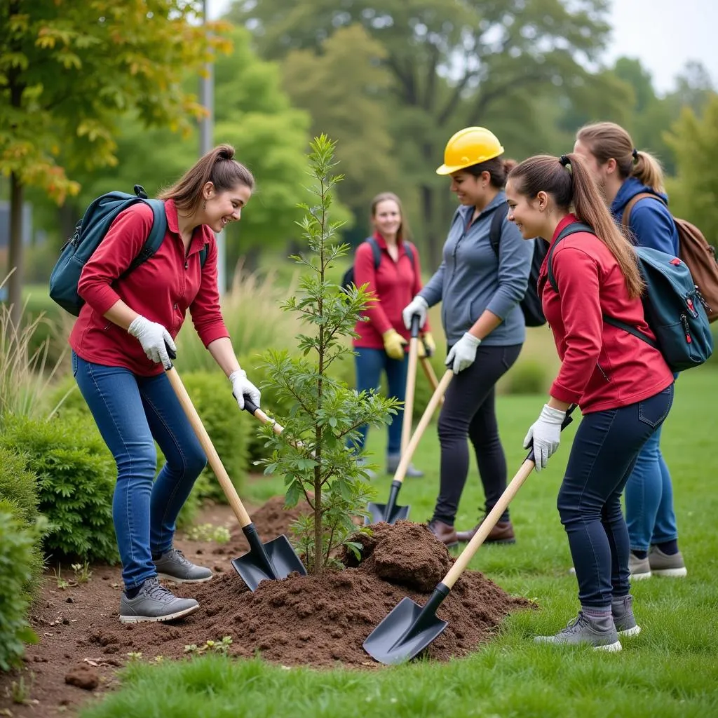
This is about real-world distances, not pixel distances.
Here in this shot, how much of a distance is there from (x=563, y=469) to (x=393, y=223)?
3.19 metres

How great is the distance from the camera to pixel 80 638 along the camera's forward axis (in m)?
4.16

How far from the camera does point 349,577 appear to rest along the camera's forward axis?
4.27 metres

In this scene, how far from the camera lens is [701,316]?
4090 mm

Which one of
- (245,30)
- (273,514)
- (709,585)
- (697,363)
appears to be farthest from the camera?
(245,30)

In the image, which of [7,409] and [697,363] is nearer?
[697,363]

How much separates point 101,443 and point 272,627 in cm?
199

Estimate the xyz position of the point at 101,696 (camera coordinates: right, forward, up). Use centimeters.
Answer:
(-95, 341, -124)

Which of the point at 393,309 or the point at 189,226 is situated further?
the point at 393,309

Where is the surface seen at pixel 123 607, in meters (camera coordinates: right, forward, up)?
(-1.10, 4.34, -1.16)

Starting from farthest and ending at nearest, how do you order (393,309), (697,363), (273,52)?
(273,52)
(393,309)
(697,363)

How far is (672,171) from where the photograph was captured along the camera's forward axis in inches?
2724

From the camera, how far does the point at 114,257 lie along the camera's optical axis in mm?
4172

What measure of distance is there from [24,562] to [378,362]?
524cm

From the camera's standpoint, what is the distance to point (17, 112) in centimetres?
868

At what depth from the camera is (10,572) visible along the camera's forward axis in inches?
127

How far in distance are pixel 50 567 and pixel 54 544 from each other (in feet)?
0.65

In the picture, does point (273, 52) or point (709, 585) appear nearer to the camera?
point (709, 585)

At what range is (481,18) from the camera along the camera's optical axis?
4959 centimetres

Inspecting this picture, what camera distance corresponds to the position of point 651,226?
4906mm

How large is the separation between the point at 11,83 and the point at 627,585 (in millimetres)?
7707

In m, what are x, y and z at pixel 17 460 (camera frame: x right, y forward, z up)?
(-1.72, 4.68, -0.51)

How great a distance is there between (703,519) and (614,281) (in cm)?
382
